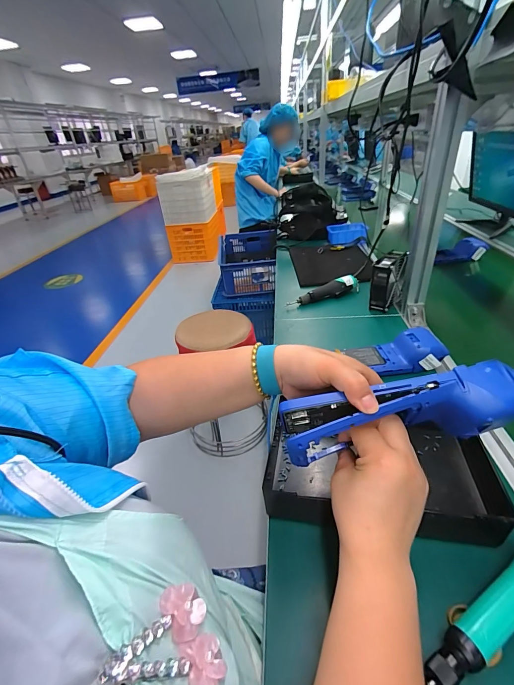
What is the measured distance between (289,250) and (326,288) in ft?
1.426

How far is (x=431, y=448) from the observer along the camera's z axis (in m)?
0.450

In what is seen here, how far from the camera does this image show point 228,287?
5.822 ft

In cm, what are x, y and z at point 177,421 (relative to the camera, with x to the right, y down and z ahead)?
(-9.7, 9.7, 40.1)

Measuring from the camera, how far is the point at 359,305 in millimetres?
874

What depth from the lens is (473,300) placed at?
110.4 cm

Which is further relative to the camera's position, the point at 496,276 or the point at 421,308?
the point at 496,276

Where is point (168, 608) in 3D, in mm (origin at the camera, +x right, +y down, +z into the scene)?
(-66, 197, 242)

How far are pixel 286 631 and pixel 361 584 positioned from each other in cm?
12.5

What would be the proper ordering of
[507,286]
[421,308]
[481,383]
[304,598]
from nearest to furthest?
[481,383], [304,598], [421,308], [507,286]

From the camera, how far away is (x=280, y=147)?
2541 millimetres

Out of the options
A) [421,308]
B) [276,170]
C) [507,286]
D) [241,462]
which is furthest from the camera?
[276,170]

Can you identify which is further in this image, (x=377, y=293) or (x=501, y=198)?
(x=501, y=198)

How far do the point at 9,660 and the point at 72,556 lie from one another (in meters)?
0.058

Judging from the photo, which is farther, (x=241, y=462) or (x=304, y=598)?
(x=241, y=462)

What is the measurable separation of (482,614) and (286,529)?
0.625ft

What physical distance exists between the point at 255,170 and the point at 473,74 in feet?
5.865

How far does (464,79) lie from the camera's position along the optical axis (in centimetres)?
54.9

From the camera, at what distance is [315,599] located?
331mm

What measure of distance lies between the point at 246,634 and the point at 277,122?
99.33 inches

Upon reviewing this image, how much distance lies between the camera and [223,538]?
3.681 feet

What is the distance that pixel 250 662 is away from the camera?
1.024 ft

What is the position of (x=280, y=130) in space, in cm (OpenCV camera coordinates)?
(16.4, -148.2, 228.0)
